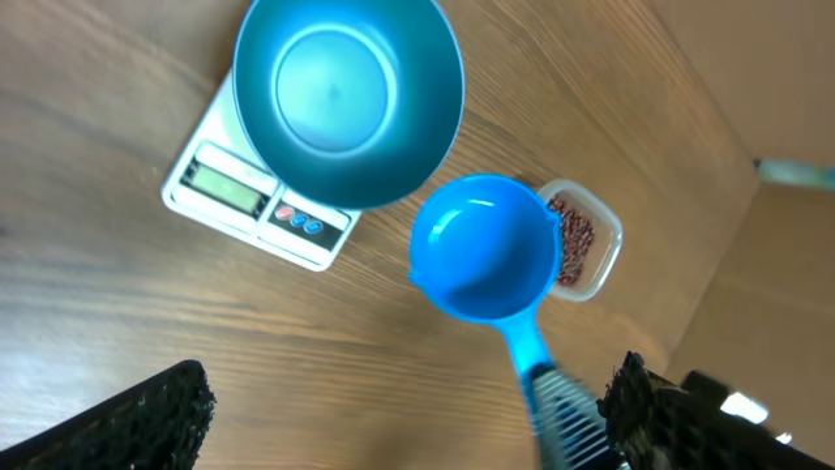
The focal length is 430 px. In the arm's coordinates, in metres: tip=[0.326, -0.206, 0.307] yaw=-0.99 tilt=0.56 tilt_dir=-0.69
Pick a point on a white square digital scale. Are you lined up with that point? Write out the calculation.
White square digital scale: pixel (225, 191)
Going straight down, the gripper lands at: (227, 181)
Error right in the picture ≈ -0.003 m
Error up in the picture ≈ -0.008 m
Picture right, in the arm's axes = (cos(yaw), sin(yaw)) = (cos(-0.99), sin(-0.99)) = (0.549, -0.836)
Picture up, in the arm's axes = (-sin(yaw), cos(yaw)) = (0.836, 0.549)
Move = error right * picture right + error up * picture up = -0.003 * (0.549, -0.836) + (-0.008) * (0.836, 0.549) = (-0.008, -0.002) m
Target = tip + move = (0.326, -0.206) + (-0.008, -0.002) = (0.318, -0.208) m
Distance to move = sqrt((-0.008)^2 + (-0.002)^2) = 0.008 m
Lined up (within 0.02 m)? 0.008 < 0.02, so yes
